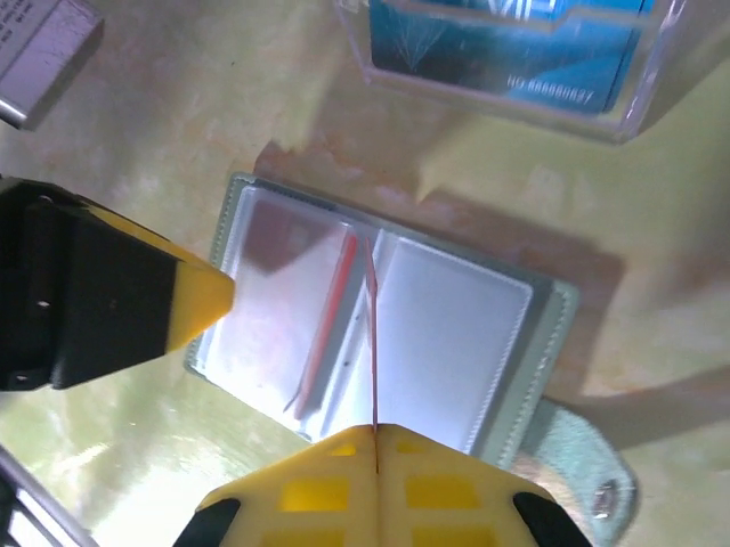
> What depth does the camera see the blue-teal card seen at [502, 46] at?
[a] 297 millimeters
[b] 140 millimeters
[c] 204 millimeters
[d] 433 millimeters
b
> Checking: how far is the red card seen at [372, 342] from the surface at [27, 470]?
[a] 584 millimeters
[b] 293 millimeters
b
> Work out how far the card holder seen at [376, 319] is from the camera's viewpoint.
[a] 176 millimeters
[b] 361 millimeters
a
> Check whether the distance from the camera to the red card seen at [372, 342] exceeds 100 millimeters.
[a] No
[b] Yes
b
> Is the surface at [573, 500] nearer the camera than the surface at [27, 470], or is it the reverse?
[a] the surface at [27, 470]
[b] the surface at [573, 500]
b
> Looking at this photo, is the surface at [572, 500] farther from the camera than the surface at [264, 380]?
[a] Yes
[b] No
b
